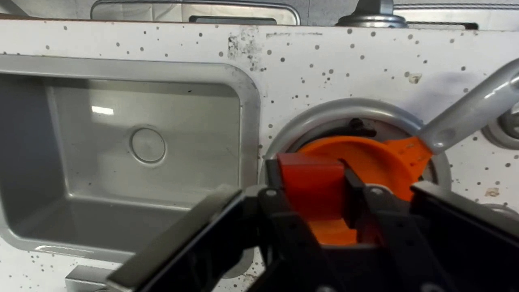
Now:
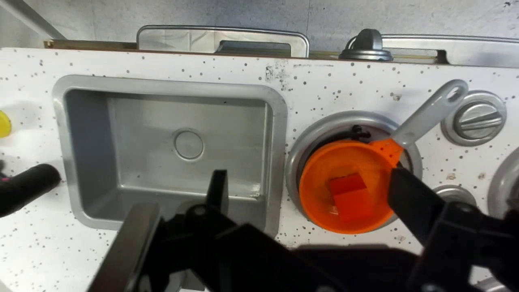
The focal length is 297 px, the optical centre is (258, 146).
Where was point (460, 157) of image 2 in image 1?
[507, 165]
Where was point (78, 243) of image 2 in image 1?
[8, 267]
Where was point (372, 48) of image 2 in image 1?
[379, 12]
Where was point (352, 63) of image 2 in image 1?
[349, 30]
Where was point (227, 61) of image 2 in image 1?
[175, 31]
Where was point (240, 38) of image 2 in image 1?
[214, 12]
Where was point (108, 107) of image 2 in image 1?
[47, 98]
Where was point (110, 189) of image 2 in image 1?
[54, 199]
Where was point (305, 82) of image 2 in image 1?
[283, 59]
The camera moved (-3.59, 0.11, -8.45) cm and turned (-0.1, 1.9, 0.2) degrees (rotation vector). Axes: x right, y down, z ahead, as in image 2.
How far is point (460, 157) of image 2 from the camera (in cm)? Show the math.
In image 1: (507, 165)
Lens distortion: small
With the camera's turn undone = (507, 165) rotated by (0.1, -1.9, -0.2) degrees = (491, 163)
Disparity in x = 491 - 460 = 31 px
Pixels from centre = 491 - 258 = 233 px
Depth = (focal length × move right - pixels from centre × move ahead) / disparity = (297 × (-3.59) - 233 × (-8.45)) / 31 = (-1066.23 - (-1968.85)) / 31 = 902.62 / 31 = 29.1 cm
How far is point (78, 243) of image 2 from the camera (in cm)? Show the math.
In image 1: (8, 267)
Lens distortion: small
With the camera's turn undone = (8, 267) rotated by (0.1, -1.9, -0.2) degrees = (-9, 271)
Disparity in x = -9 - 78 = -87 px
Pixels from centre = -9 - 258 = -267 px
Depth = (focal length × move right - pixels from centre × move ahead) / disparity = (297 × (-3.59) - (-267) × (-8.45)) / (-87) = (-1066.23 - 2256.15) / (-87) = -3322.38 / (-87) = 38.2 cm
